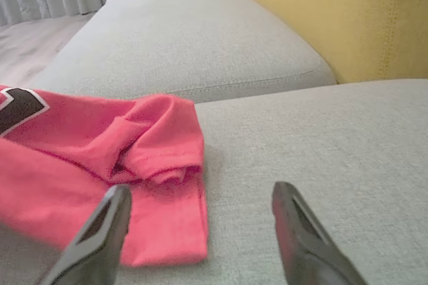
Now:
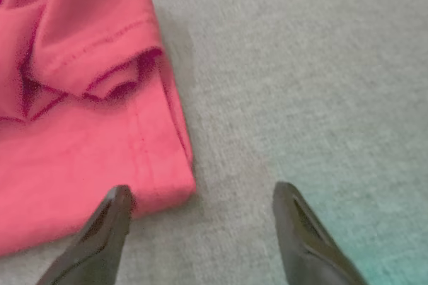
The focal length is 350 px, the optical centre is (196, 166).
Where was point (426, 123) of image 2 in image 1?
[337, 244]
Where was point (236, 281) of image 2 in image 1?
out of view
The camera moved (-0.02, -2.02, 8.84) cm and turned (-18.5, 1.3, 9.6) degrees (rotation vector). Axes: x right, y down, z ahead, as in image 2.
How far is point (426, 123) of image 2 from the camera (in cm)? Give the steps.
In image 1: (337, 244)
Lens distortion: small
Corrected for the turn = (337, 244) rotated by (18.5, -1.3, -9.6) degrees = (328, 106)
Disparity in x = 328 - 426 = -98 px
Pixels from centre = 328 - 196 = 132 px
Depth = (focal length * move right - pixels from centre * move ahead) / disparity = (350 * (-0.02) - 132 * 8.84) / (-98) = (-7 - 1166.88) / (-98) = -1173.88 / (-98) = 12.0 cm
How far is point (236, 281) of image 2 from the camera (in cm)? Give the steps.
In image 1: out of view, so can't triangulate
Depth ~ 10.0 cm
